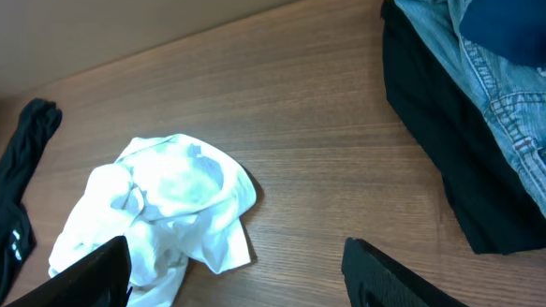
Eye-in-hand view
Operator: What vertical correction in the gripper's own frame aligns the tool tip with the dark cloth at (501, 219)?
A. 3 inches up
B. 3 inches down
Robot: B. 3 inches down
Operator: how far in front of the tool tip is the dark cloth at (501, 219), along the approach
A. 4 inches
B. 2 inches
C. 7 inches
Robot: A. 4 inches
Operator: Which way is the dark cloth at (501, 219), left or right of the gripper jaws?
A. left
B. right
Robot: B. right
